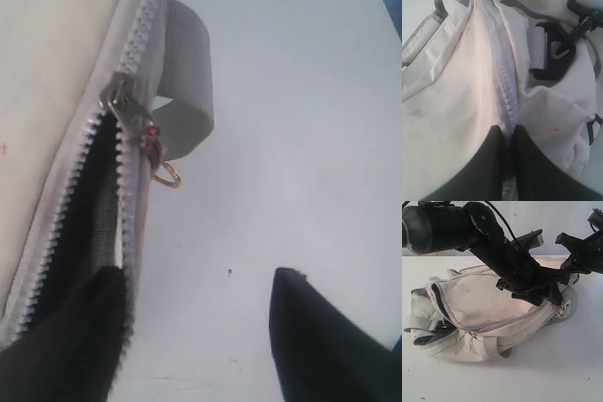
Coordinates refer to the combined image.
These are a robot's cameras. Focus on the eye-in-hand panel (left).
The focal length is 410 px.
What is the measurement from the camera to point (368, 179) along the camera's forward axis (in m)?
0.426

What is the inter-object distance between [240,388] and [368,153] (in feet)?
0.856

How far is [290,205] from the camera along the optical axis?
36.4cm

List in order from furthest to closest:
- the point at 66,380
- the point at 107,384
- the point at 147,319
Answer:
the point at 147,319 > the point at 107,384 > the point at 66,380

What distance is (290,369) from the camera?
104 mm

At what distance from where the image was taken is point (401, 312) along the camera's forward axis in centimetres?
43.8

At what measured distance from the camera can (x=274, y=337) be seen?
4.61 inches

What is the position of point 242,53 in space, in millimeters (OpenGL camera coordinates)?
(36, 126, -350)

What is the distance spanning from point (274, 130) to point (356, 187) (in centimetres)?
11.6

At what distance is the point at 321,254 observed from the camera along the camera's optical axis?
0.380 meters

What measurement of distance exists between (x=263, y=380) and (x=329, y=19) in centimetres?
34.5

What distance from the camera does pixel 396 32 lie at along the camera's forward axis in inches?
18.81

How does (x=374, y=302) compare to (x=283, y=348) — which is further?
(x=374, y=302)

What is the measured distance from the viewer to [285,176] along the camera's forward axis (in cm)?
36.4

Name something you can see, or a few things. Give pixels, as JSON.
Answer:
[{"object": "grey strap", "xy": [189, 76]}, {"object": "zipper slider", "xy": [119, 89]}, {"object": "small gold ring", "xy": [168, 176]}]

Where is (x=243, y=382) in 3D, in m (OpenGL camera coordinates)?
(0.033, -0.140, -0.328)

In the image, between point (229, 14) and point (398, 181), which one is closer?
point (229, 14)

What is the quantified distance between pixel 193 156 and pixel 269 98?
0.098 metres
